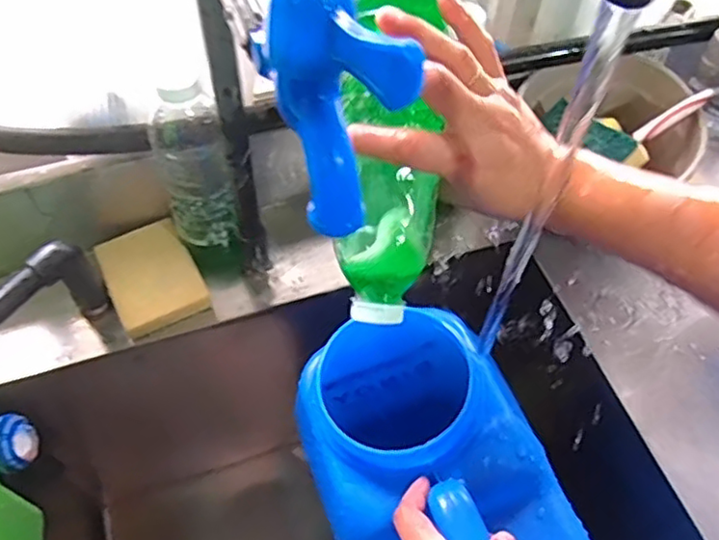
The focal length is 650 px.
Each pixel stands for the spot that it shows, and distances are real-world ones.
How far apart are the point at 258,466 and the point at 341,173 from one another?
0.71 meters

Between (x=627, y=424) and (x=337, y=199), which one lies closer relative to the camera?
(x=337, y=199)

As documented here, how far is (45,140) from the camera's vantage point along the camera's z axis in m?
0.53

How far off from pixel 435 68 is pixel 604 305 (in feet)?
1.13

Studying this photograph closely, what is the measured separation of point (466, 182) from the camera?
37.1cm

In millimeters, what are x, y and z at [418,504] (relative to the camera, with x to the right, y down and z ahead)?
(36, 144, 397)

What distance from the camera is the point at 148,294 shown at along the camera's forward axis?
57.3 centimetres

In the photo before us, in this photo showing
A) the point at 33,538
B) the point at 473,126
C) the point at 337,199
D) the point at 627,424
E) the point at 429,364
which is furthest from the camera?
the point at 429,364

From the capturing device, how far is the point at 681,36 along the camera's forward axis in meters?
0.60

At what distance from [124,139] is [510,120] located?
1.112 ft

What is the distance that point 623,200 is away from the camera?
0.38 meters

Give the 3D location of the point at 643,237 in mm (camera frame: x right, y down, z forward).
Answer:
(164, -19, 374)

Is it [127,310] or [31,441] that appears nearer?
[31,441]

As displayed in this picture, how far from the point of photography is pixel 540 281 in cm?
61.8

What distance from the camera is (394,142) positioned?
0.35 meters

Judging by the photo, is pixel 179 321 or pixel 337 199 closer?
pixel 337 199

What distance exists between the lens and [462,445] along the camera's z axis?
435mm

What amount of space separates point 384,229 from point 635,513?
40.2 cm

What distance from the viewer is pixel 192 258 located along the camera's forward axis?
0.60 m

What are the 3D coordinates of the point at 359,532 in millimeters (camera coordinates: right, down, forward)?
(0, 180, 442)

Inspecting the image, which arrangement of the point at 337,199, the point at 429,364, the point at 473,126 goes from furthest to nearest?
the point at 429,364 > the point at 473,126 > the point at 337,199

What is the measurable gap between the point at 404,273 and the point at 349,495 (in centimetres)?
17.0

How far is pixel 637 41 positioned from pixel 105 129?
493 millimetres
